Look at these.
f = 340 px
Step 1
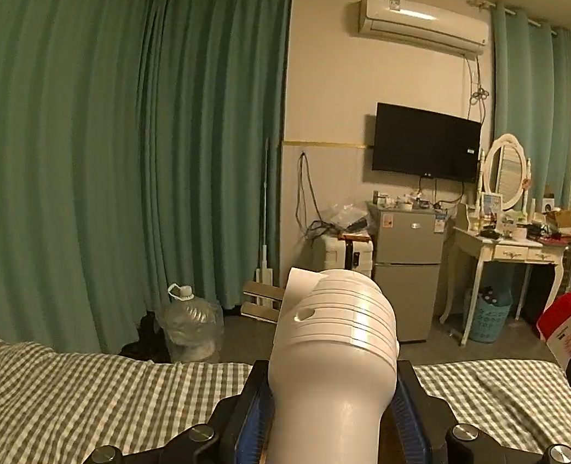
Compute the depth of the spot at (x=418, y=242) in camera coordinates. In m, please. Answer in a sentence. Relative to the camera, the spot at (x=418, y=242) sits at a depth of 1.77 m.
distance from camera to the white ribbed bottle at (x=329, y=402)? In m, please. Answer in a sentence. Seen from the camera, the white ribbed bottle at (x=329, y=402) lies at a depth of 0.09 m.
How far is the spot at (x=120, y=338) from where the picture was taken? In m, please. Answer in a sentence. The spot at (x=120, y=338) sits 1.70 m from the camera.
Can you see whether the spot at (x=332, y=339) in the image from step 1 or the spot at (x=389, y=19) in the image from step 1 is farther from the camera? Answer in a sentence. Depth comparison of the spot at (x=332, y=339) in the image from step 1 and the spot at (x=389, y=19) in the image from step 1: the farther is the spot at (x=389, y=19) in the image from step 1.
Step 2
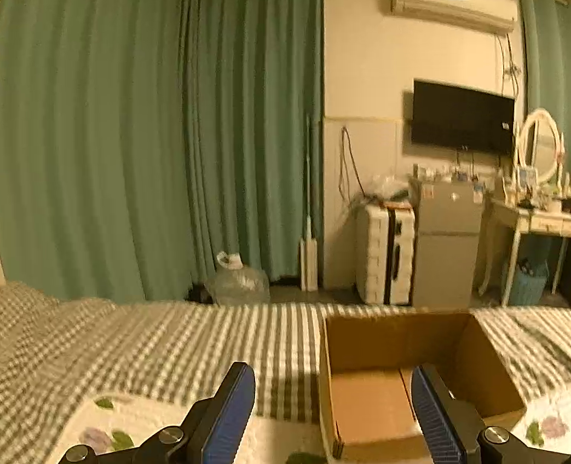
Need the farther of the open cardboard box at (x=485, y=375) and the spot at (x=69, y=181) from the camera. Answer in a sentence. Between the open cardboard box at (x=485, y=375) and the spot at (x=69, y=181), the greater distance from the camera belongs to the spot at (x=69, y=181).
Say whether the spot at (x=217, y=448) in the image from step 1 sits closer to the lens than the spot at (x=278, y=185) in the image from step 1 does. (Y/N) Y
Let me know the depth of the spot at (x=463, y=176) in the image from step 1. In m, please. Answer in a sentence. Measured from the camera, the spot at (x=463, y=176) in the image from step 1 is 2.00 m away.
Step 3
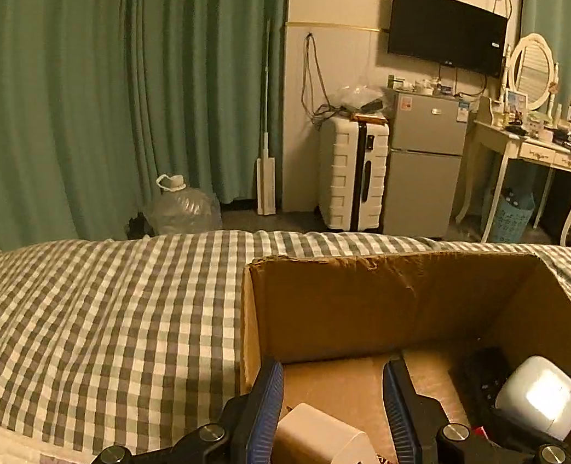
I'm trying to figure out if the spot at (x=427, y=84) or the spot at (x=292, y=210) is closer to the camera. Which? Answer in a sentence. Looking at the spot at (x=427, y=84) and the spot at (x=292, y=210), what sits nearer the lens is the spot at (x=427, y=84).
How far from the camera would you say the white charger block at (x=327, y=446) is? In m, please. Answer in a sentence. From the lens, the white charger block at (x=327, y=446) is about 0.14 m away.
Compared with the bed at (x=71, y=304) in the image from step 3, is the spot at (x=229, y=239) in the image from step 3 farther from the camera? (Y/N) Y
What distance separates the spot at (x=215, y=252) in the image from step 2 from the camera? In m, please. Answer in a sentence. Measured from the camera, the spot at (x=215, y=252) in the image from step 2 is 2.42 m away.
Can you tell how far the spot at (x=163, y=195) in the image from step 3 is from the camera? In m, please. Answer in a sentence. The spot at (x=163, y=195) in the image from step 3 is at a depth of 1.41 m.
